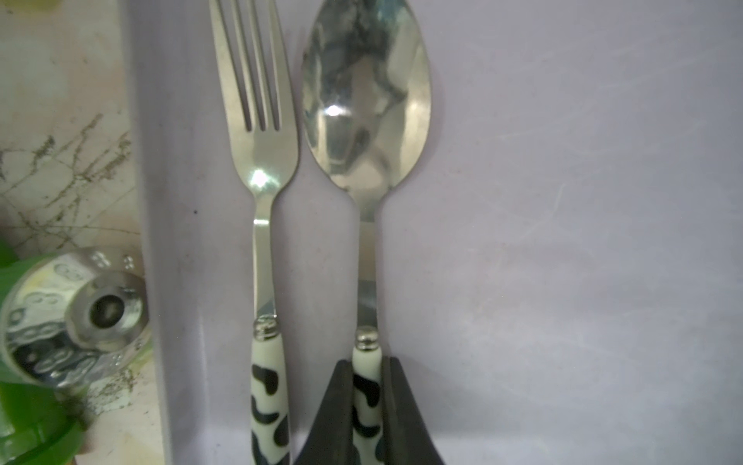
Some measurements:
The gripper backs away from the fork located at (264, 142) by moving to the right.
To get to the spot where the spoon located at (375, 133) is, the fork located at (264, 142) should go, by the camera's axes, 0.04 m right, 0.00 m up and 0.01 m back.
